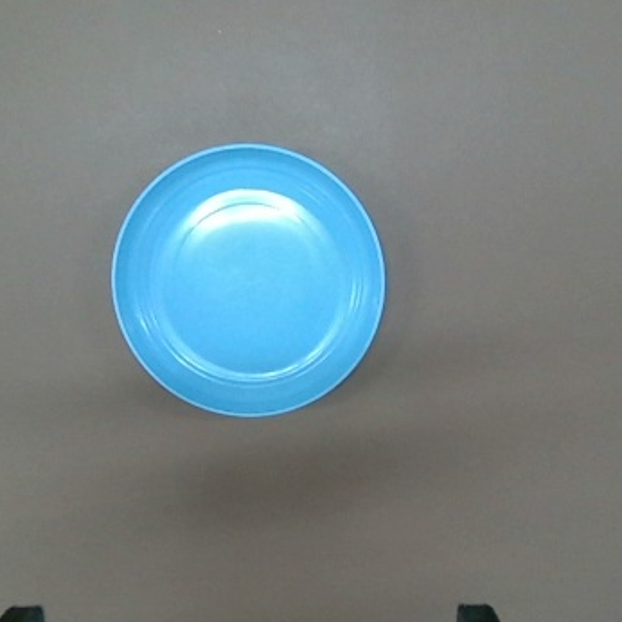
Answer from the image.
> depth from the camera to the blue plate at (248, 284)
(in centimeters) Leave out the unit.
51.8
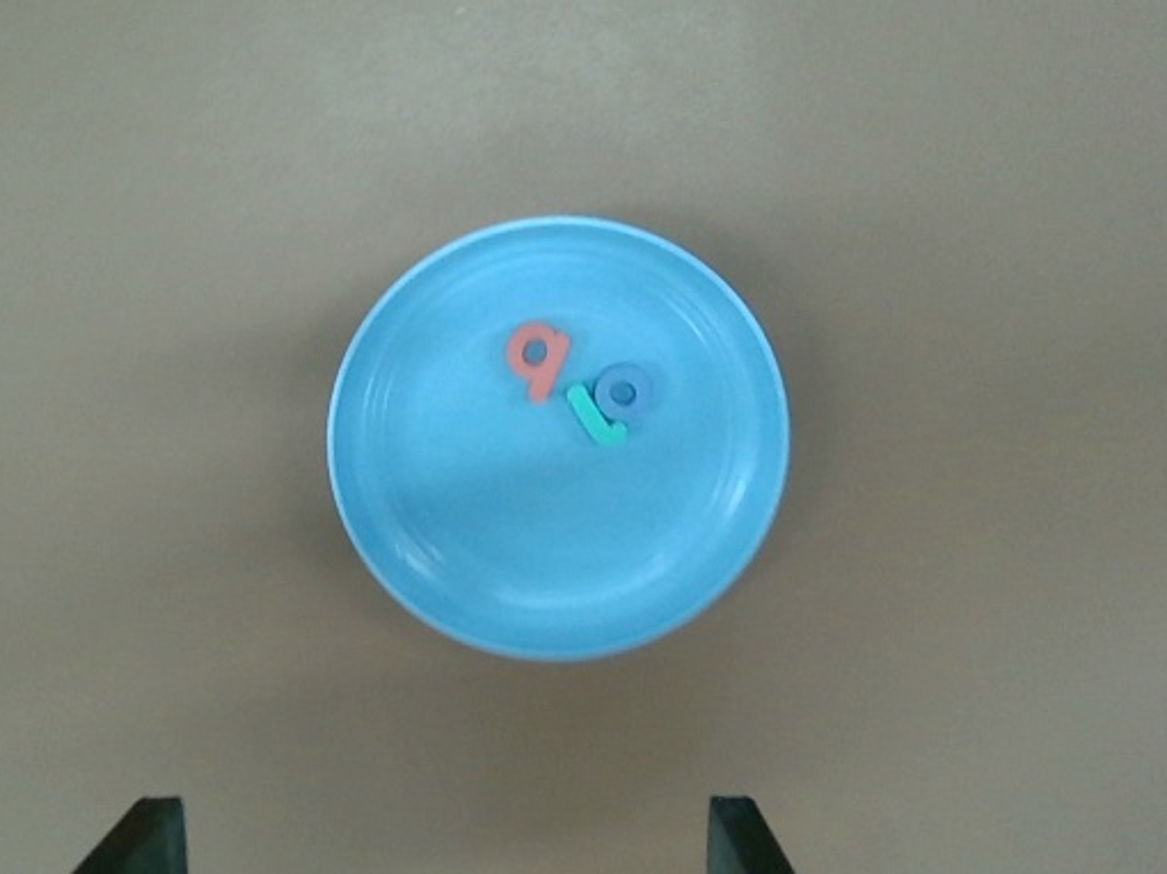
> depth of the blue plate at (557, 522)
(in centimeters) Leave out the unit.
40.6
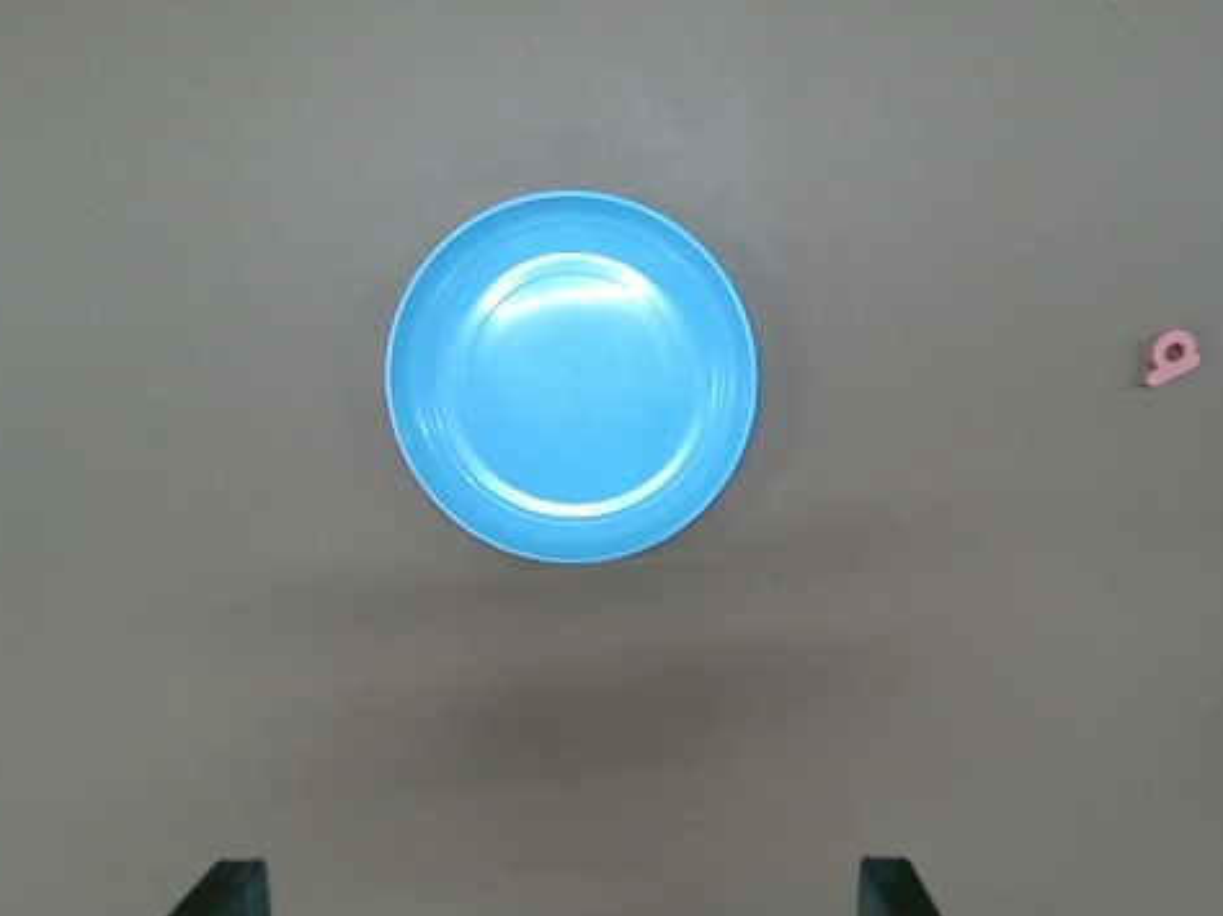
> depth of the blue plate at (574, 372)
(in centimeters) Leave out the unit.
54.6
